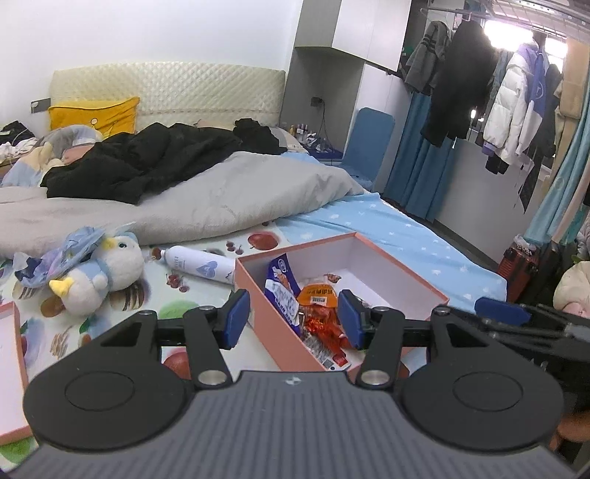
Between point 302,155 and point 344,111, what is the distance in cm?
71.8

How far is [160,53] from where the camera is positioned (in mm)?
1474

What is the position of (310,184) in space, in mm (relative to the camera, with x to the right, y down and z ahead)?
(56, -163, 966)

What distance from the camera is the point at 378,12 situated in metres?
1.546

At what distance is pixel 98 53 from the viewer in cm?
122.0

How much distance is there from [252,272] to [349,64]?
201.2 cm

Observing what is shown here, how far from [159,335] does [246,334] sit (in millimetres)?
455

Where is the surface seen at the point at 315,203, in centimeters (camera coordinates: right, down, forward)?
(7.6, -9.8, 101.0)

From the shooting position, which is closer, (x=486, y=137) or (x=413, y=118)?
(x=486, y=137)

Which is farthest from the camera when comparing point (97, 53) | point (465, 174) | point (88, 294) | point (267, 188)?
point (465, 174)

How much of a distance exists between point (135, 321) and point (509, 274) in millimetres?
2032

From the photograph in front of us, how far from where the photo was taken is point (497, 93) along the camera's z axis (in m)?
0.970

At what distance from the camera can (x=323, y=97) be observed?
7.299 ft

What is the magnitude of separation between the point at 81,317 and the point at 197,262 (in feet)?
0.984

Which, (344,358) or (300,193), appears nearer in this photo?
(344,358)

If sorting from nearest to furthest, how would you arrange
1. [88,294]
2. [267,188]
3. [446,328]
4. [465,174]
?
[446,328] → [88,294] → [267,188] → [465,174]

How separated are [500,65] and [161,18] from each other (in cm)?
212.4

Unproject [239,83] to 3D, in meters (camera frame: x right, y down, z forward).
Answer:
(-0.410, -1.103, 1.832)

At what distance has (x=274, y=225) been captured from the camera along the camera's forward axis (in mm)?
878

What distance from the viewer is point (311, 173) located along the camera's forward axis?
1001mm

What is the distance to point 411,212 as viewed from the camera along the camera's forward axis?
100.52 inches

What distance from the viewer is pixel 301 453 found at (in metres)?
0.038

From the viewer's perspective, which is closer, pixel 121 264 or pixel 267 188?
pixel 121 264
